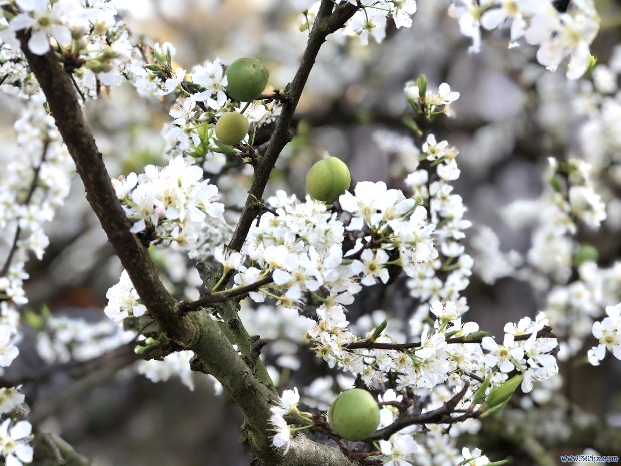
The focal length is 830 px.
How far away from the viewer does the green unripe plum @ [354, 414] sit? Answer: 0.472m
Let me check the distance from the bare twig @ [225, 295] to the thick branch @ [100, 187]. Answer: 0.094m
What distance is the thick branch @ [100, 187] from the camera at? Answer: 0.458m
Where along the depth axis is the green leaf @ [503, 392], counting from the camera? Answer: 0.466m
Let me know the depth of the bare twig @ [225, 295]. Answer: 0.485m
